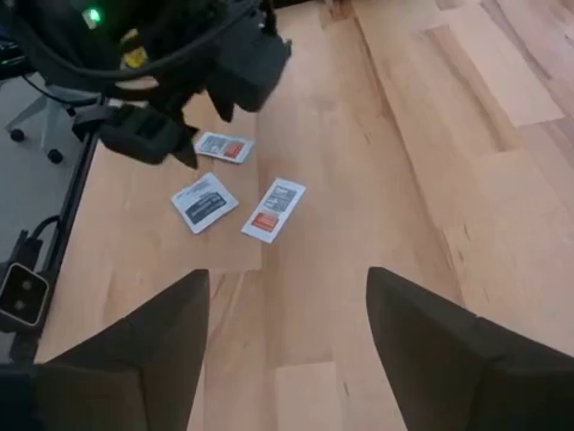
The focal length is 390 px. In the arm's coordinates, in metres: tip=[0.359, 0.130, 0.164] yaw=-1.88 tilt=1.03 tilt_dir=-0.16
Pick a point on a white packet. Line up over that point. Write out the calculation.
White packet: at (203, 201)
Where the gripper would land: (339, 411)
Offset right in the picture ≈ -0.103 m
Offset up in the picture ≈ 0.184 m
Picture right, in the arm's axes = (cos(yaw), sin(yaw)) = (cos(-1.88), sin(-1.88)) = (-0.304, -0.953)
Picture up, in the arm's axes = (-sin(yaw), cos(yaw)) = (0.953, -0.304)
Move = offset right × picture right + offset up × picture up = -0.103 × (-0.304, -0.953) + 0.184 × (0.953, -0.304) = (0.207, 0.042) m
New position = tip + move = (0.359, 0.130) + (0.207, 0.042) = (0.566, 0.172) m
Distance to move = √(0.207² + 0.042²) = 0.211 m
Already lined up (within 0.02 m)? 0.211 ≥ 0.02, so no
